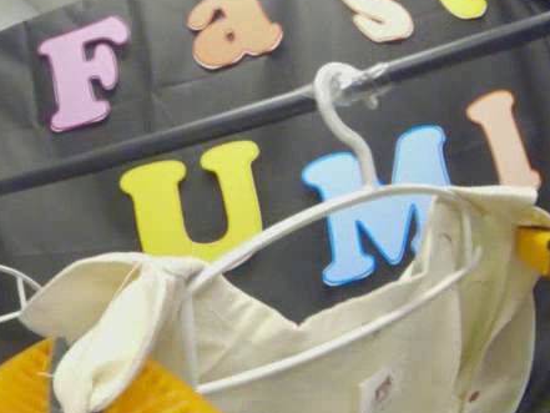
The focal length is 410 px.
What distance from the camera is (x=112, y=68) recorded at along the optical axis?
92.3 centimetres

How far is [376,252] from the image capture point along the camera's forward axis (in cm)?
85.2

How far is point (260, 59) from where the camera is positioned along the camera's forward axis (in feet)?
3.01

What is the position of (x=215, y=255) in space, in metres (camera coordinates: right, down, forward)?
(-0.123, 0.116, 0.847)

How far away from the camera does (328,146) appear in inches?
34.24

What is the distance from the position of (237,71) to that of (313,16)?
0.26m

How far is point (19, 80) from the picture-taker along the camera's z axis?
3.023ft

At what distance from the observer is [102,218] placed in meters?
0.85

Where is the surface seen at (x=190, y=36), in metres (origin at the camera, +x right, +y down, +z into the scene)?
(-0.192, -0.493, 0.931)

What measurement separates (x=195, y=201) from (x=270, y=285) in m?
0.27

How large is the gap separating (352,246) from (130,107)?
0.65m

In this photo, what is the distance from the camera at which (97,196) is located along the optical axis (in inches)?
33.90

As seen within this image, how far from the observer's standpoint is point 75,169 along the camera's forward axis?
315 millimetres

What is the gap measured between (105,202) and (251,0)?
2.290 feet

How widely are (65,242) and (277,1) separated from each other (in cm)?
88.4

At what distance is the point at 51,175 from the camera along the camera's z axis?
315mm

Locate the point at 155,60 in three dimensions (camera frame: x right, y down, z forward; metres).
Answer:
(-0.281, -0.413, 0.900)

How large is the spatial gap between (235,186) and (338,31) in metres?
0.49
